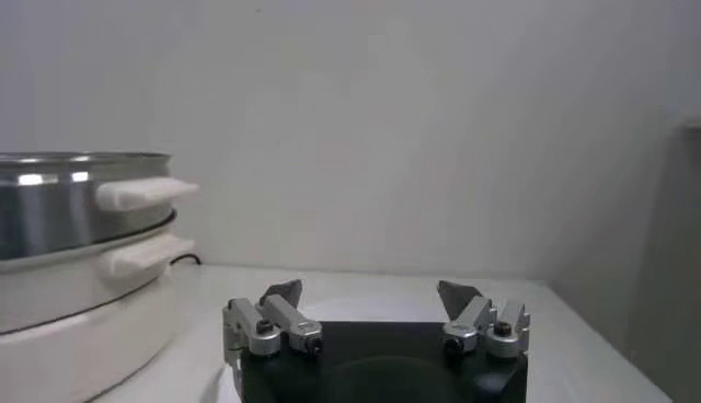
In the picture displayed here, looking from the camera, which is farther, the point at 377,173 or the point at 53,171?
the point at 377,173

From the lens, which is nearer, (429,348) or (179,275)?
(429,348)

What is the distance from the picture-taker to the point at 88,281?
1.002 feet

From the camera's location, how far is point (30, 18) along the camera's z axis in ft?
2.142

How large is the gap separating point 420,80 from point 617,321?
55.8 centimetres

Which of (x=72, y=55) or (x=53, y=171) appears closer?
(x=53, y=171)

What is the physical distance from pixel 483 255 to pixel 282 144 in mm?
414

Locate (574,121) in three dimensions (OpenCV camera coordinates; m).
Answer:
(0.363, -0.136, 0.588)

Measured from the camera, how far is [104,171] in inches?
12.05

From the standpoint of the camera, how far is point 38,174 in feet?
0.884

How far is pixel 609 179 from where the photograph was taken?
1.968ft

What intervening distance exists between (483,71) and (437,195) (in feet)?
0.714

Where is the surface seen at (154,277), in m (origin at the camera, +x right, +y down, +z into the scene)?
(-0.217, 0.081, 0.388)

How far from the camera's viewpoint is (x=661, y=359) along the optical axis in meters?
0.645

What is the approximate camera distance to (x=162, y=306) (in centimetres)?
39.6

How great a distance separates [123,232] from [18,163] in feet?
0.305

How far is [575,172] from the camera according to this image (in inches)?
23.75

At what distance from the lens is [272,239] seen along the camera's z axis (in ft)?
2.214

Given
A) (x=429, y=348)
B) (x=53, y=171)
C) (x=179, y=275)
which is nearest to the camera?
(x=429, y=348)

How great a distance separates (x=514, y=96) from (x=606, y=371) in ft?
1.354

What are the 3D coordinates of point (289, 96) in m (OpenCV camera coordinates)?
(-0.113, -0.185, 0.626)

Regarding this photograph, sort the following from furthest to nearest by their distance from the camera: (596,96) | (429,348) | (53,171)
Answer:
(596,96), (53,171), (429,348)

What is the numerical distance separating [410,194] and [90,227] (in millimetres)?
467
